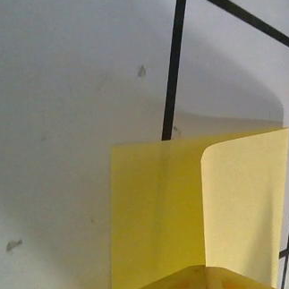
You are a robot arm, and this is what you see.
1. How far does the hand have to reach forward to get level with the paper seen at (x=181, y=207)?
19 mm
